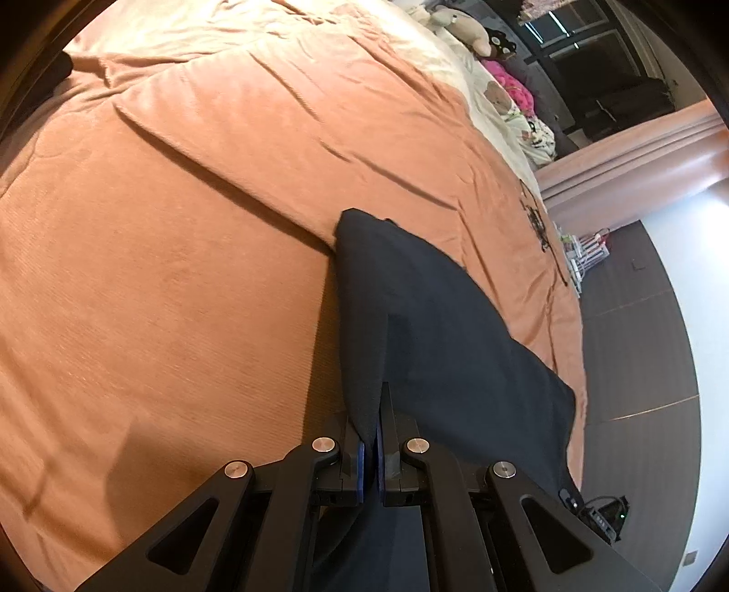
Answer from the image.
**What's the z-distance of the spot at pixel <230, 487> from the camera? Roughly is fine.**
55 millimetres.

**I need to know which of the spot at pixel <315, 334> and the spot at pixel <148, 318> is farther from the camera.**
The spot at pixel <315, 334>.

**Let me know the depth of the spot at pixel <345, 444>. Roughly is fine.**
81 millimetres.

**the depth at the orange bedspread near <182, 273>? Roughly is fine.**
120 millimetres.

